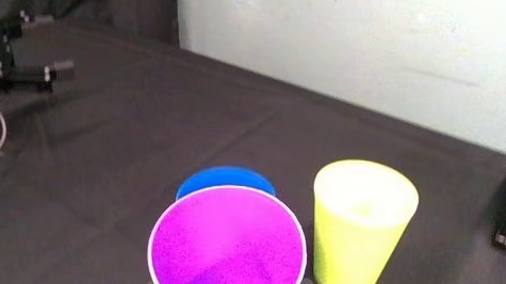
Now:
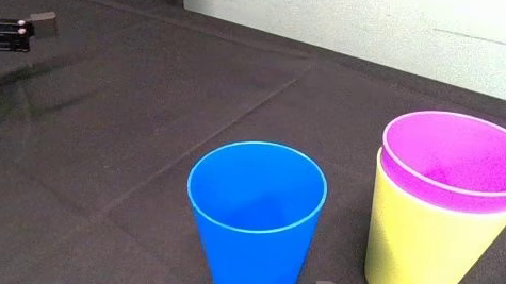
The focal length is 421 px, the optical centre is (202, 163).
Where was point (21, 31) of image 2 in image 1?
[47, 78]
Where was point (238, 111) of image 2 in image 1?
[222, 141]
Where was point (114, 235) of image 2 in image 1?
[119, 241]
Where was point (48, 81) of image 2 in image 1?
[61, 112]
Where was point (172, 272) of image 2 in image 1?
hidden
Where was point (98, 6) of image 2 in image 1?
[103, 44]
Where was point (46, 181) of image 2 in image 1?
[63, 198]
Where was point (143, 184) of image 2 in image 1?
[142, 201]
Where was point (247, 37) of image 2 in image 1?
[234, 75]
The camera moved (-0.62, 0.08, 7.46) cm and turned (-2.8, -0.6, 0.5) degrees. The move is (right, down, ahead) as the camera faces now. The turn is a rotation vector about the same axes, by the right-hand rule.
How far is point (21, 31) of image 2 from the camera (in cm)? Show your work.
Same point in image 1: (47, 78)
Lens distortion: small
Without the rotation = (47, 78) rotated by (2.8, 0.6, -0.5) degrees = (49, 58)
Disparity in x = 49 - 21 = 28 px
Pixels from centre = 49 - 202 = -153 px
Depth = (focal length * move right - pixels from centre * move ahead) / disparity = (421 * (-0.62) - (-153) * 7.46) / 28 = (-261.02 - (-1141.38)) / 28 = 880.36 / 28 = 31.4 cm
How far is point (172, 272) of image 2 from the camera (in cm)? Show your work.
Same point in image 1: hidden, so can't triangulate
Depth by eye: about 25.6 cm
